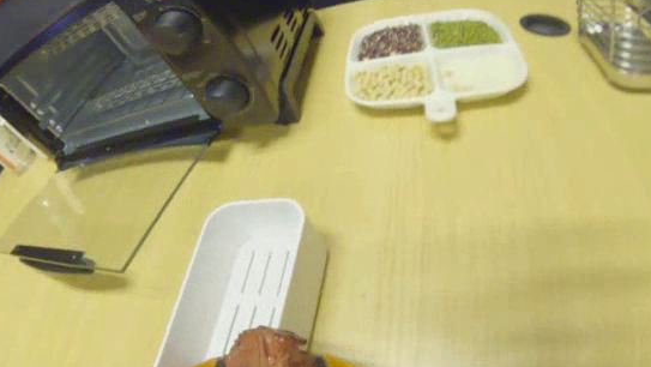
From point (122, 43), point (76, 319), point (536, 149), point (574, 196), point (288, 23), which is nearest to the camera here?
point (574, 196)

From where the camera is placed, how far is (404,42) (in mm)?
361

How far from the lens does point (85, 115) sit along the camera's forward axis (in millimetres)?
450

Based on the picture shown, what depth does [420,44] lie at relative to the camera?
0.347 meters

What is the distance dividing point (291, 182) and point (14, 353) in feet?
1.145

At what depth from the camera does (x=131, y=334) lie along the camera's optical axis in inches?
9.44

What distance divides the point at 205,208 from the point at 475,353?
9.70 inches

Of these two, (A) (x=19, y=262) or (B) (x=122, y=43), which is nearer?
(A) (x=19, y=262)

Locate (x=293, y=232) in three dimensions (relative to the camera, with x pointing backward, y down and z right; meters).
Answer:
(-0.241, 0.035, -0.020)

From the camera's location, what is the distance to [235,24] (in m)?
0.271

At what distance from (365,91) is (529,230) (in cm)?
19.4

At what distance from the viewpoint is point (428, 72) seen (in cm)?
31.7

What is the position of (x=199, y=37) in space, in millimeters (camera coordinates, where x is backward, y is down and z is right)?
(-252, -124, -87)

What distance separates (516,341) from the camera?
0.159m

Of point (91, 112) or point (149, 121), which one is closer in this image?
point (149, 121)

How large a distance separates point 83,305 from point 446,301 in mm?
301

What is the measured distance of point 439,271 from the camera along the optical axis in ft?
0.672

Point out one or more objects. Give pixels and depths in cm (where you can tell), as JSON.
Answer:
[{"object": "dark handle", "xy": [54, 258], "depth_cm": 26.8}, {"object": "wooden table", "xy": [547, 253], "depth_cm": 18.7}, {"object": "black toaster oven", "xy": [163, 55], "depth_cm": 26.6}, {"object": "empty white rectangular tray", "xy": [246, 277], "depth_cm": 23.9}, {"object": "metal wire holder", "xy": [625, 26]}]
